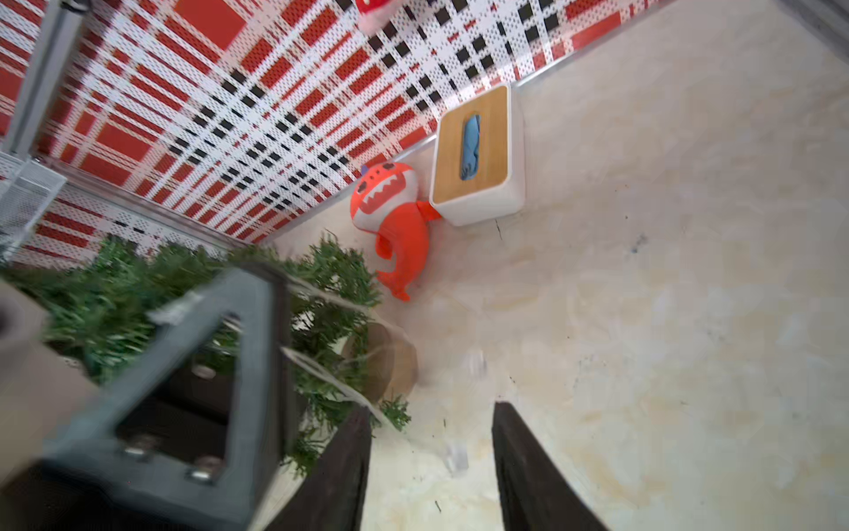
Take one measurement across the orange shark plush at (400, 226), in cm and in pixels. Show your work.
Actual span: about 18.0 cm
Edges: (374, 167), (420, 273)
Span in pixels = sqrt((420 - 374)^2 + (273 - 167)^2) = 116 px
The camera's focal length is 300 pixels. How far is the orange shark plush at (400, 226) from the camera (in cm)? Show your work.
Depth = focal length * actual span / span in pixels = 300 * 18.0 / 116 = 46.6 cm
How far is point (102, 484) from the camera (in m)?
0.09
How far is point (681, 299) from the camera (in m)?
0.28
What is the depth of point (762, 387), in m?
0.23
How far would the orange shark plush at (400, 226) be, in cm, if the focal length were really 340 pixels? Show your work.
Depth = focal length * actual span / span in pixels = 340 * 18.0 / 116 = 52.8 cm
